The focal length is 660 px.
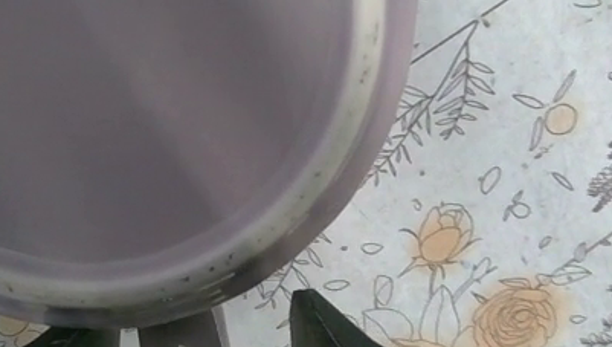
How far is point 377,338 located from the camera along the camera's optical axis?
209 mm

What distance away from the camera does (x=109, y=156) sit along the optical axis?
10.0 cm

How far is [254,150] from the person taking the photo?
103 mm

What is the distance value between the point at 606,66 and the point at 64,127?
0.159 meters

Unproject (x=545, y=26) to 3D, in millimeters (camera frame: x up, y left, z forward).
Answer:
(40, -65, 193)

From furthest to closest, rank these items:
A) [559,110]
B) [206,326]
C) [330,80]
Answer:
1. [559,110]
2. [206,326]
3. [330,80]

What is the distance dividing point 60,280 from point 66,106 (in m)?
0.028

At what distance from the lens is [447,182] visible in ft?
0.656

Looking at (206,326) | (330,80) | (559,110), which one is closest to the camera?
(330,80)

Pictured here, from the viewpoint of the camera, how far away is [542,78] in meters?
0.197

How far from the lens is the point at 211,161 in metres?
0.103

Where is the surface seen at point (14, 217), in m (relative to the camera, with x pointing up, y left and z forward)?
(-0.007, 0.046, 0.099)

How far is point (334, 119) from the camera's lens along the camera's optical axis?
101mm

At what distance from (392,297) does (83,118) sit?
13.2cm

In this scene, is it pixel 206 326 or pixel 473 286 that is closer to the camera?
pixel 206 326

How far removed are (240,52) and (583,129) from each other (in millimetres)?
136

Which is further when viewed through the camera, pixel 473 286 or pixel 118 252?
pixel 473 286

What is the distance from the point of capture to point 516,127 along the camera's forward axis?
0.199m

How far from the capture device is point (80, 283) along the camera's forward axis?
102 mm

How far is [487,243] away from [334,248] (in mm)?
47

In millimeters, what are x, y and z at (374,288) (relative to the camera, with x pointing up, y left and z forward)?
(-35, -20, 205)

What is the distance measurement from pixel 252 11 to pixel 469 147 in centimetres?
11.5
